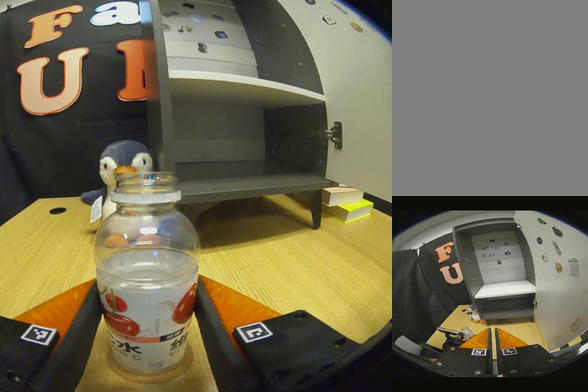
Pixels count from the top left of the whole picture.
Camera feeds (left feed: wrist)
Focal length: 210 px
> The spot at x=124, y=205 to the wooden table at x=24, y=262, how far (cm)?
36.0
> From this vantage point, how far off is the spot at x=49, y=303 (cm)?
7.8
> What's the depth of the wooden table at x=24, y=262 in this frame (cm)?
27.0
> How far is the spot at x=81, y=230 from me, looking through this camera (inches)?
17.2
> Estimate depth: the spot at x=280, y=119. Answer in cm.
50.8
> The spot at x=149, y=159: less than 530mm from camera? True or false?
True.
